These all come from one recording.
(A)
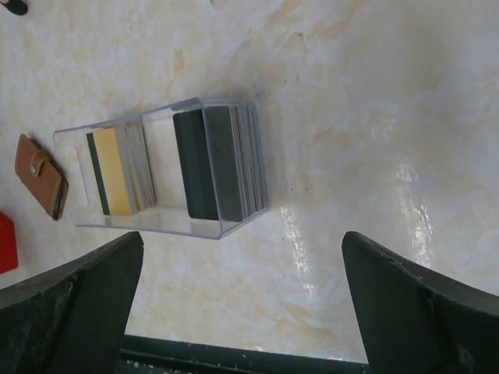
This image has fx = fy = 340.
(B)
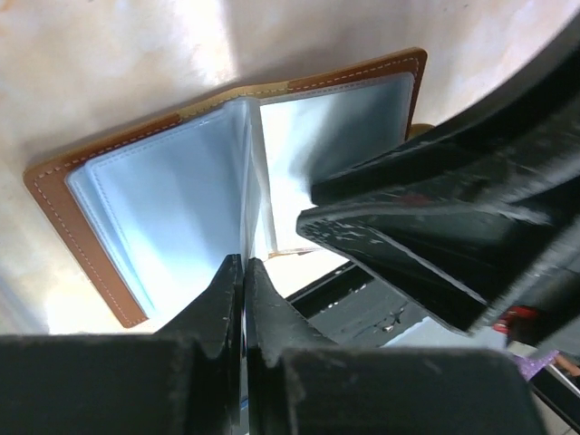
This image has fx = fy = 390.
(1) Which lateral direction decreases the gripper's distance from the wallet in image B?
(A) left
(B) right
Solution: A
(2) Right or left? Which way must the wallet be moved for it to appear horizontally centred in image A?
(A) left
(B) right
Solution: B
